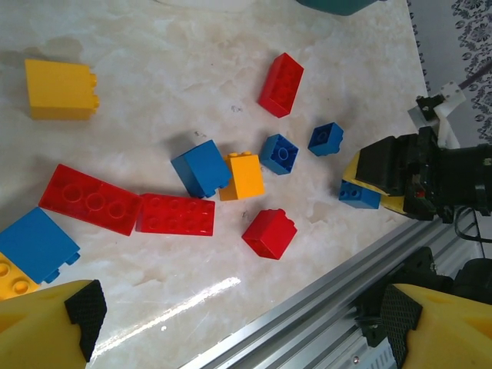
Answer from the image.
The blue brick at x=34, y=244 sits 161 millimeters from the gripper's fingertips.
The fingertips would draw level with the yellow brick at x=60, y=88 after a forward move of 142 millimeters.
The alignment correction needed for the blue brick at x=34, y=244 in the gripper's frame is 131 millimeters to the left and 43 millimeters down.
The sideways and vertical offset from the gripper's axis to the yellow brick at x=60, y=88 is 124 millimeters to the left and 43 millimeters up.
